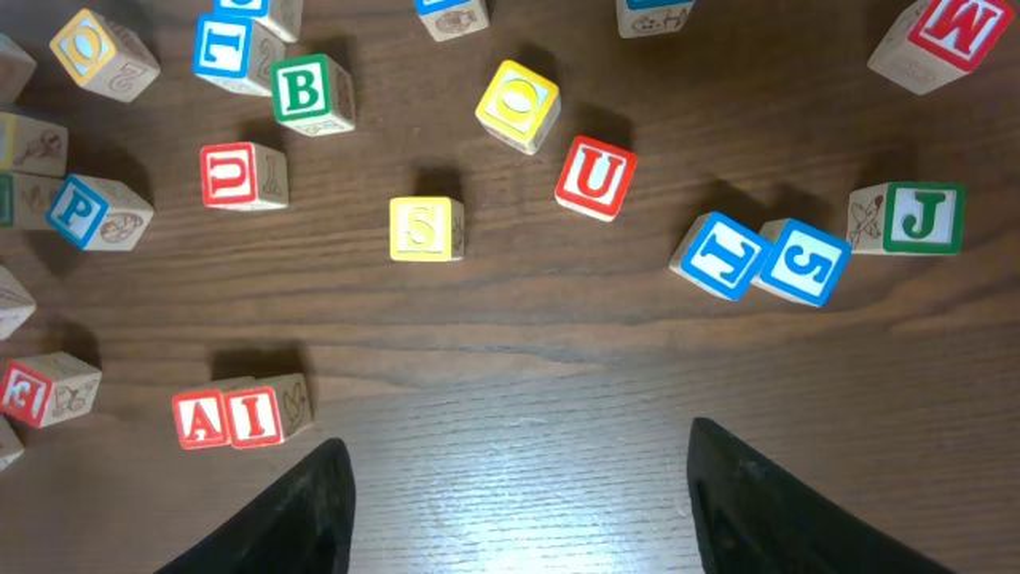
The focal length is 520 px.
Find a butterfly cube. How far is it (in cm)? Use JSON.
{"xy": [51, 381], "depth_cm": 27.9}
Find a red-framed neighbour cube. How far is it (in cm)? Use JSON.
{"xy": [600, 168], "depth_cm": 23.4}
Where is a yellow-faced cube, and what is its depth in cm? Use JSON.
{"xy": [426, 217], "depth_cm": 24.6}
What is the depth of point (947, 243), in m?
0.21
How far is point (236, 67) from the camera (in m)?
0.26
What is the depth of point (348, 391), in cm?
28.8
